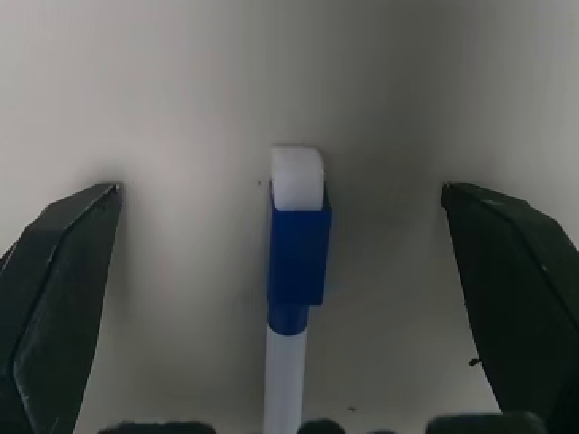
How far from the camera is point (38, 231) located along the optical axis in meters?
0.10

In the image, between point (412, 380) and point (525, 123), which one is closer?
point (525, 123)

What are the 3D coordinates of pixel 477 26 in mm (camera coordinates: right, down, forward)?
(33, -34, 112)

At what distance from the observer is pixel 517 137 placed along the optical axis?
126mm

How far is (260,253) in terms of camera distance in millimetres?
137

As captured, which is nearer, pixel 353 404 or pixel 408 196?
pixel 408 196

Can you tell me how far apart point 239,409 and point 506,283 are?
0.09 m

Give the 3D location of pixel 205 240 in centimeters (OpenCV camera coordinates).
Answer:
(-1.8, 0.5, 13.4)

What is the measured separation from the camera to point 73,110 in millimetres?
114

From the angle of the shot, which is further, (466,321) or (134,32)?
(466,321)

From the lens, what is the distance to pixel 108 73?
11.0 cm

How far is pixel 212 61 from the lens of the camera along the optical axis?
0.363 ft

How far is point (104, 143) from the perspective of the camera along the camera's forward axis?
118mm

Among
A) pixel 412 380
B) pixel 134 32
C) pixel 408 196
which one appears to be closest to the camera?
pixel 134 32

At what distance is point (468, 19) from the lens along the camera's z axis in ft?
0.37

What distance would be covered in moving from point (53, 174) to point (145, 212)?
0.066 ft

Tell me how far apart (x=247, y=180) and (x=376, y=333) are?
5.2 centimetres

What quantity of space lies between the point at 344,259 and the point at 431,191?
24 mm

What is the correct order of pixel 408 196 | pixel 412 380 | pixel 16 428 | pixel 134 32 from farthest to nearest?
pixel 412 380, pixel 408 196, pixel 134 32, pixel 16 428

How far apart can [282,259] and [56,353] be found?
0.162 ft

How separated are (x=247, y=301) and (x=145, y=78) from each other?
2.27 inches

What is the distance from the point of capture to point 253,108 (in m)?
0.12

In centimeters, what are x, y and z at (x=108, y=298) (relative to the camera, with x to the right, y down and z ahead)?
(-4.1, 1.8, 14.1)
